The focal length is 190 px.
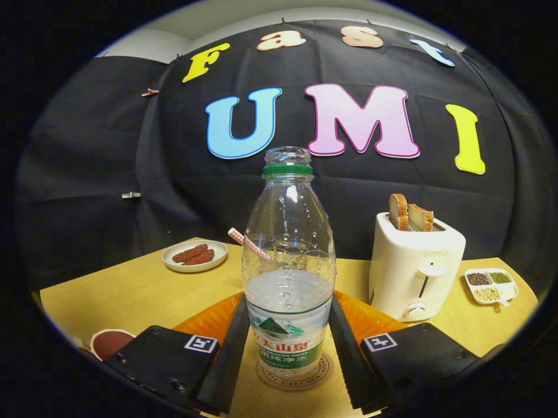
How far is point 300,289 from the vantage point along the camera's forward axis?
9.7 centimetres

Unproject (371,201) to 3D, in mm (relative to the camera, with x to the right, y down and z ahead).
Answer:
(259, -28, 494)

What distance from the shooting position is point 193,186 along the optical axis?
0.737 metres

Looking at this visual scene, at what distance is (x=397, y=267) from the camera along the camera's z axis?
18.2 centimetres

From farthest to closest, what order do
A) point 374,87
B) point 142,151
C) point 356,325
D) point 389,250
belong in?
point 142,151 → point 374,87 → point 389,250 → point 356,325

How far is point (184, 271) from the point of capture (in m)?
0.429

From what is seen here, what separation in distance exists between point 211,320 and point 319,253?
0.269 feet

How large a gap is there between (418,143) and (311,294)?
56.9 cm

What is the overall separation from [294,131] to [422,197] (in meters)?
0.448

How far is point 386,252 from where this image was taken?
20.4 cm

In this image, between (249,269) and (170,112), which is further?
(170,112)

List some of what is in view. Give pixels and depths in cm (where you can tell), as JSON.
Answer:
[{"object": "pink checked straw", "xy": [239, 237]}, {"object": "orange mat", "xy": [206, 320], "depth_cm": 9.1}, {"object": "clear plastic bottle", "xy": [288, 278]}, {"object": "clear glass cup", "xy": [325, 259]}, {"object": "round reddish disc", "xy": [110, 342]}, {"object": "white toaster", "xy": [416, 273], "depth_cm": 16.6}]

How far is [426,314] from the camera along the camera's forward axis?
0.160 meters

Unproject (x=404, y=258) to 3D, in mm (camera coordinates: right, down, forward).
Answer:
(142, 64, 176)

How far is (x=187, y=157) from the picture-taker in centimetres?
72.9

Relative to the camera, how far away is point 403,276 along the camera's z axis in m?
0.175

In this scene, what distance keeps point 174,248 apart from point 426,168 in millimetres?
828

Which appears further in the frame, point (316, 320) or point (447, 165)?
point (447, 165)
